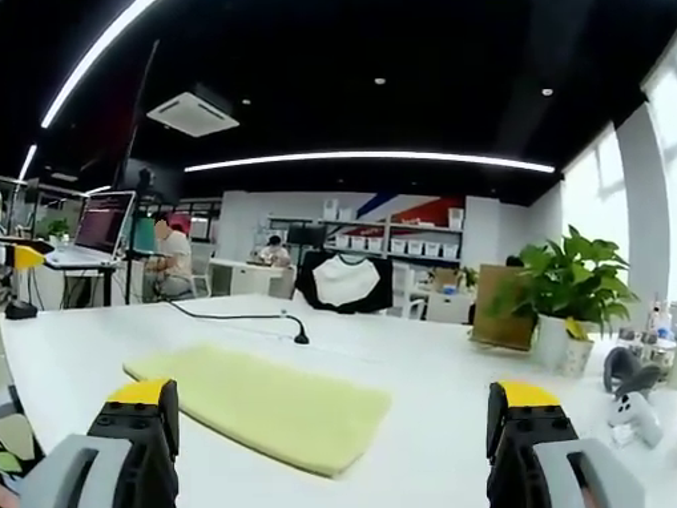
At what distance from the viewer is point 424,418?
1.101 feet

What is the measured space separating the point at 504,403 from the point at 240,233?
622.0 centimetres

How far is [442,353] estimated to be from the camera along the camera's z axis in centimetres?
66.6

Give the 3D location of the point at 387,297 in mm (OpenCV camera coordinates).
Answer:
(221, 193, 1237)

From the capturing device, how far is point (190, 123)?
2.989m

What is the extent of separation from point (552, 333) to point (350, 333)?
0.580 meters

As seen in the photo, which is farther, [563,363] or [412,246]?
[412,246]

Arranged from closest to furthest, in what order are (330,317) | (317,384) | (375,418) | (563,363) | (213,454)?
(213,454) → (375,418) → (317,384) → (563,363) → (330,317)

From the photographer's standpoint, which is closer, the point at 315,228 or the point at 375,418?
the point at 375,418

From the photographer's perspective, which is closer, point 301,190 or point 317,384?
point 317,384

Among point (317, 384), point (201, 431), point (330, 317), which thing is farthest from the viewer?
point (330, 317)

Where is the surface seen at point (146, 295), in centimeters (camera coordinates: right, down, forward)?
(-169.4, 36.5, 205.1)

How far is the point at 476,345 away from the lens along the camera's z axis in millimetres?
762

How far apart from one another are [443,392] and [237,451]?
35.1cm

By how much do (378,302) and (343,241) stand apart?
4287 millimetres

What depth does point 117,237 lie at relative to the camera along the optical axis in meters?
0.708

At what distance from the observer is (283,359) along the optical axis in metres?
0.528

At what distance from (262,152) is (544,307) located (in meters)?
4.571

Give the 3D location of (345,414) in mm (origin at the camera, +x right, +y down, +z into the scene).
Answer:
(10, 213, 331)

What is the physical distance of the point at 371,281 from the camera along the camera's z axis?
1.291 metres

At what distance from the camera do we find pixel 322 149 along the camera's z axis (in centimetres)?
411.9

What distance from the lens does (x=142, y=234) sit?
1.725 metres

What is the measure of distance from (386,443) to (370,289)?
39.69 inches
